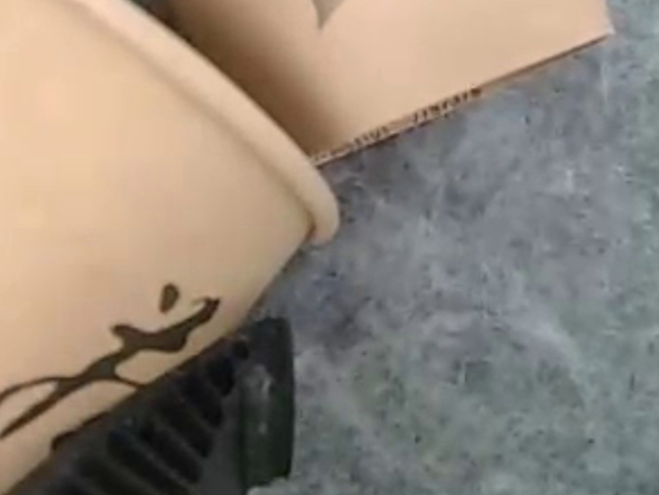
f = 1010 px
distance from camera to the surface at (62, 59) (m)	0.092
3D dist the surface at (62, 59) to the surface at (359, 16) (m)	0.038
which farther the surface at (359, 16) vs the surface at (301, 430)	surface at (301, 430)
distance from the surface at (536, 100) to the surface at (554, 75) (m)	0.006
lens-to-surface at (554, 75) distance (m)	0.178
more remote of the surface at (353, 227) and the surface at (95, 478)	surface at (353, 227)
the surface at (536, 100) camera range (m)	0.176
